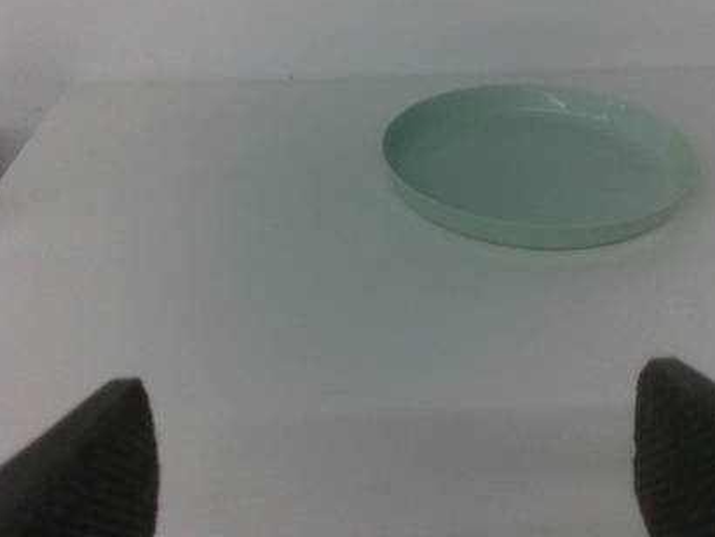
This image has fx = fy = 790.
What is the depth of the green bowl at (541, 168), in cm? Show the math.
Real span ~ 18.3 cm
Edges: (391, 167), (696, 167)
Span in the image = 696 - 391 = 305 px
Distance from the camera = focal length * real span / span in the image = 790 * 18.3 / 305 = 47.4 cm
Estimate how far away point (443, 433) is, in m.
0.31
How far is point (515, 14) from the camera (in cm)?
61.3
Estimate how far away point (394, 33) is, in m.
0.62
